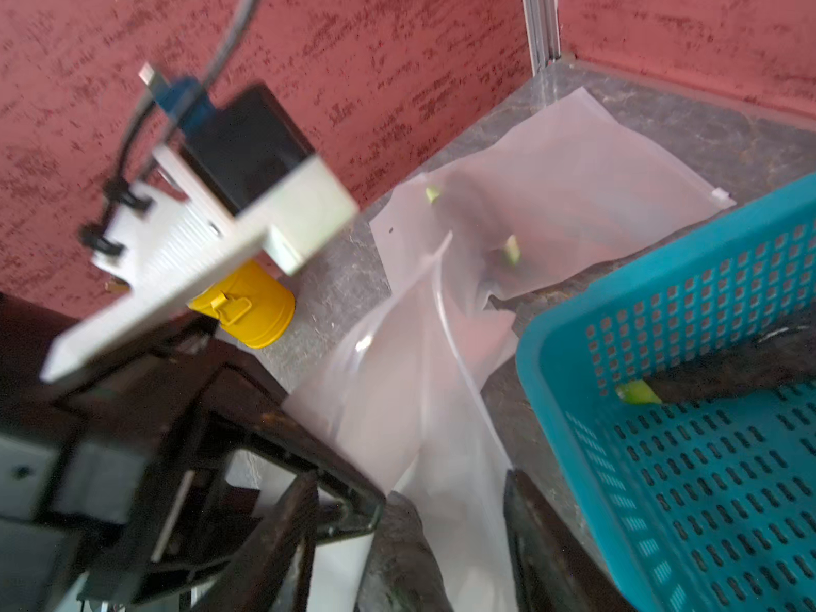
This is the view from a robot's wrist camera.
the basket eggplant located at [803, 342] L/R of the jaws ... right
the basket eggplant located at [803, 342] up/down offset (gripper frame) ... down: 0.032 m
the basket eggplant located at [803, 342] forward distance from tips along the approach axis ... 0.119 m
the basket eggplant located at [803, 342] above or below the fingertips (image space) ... above
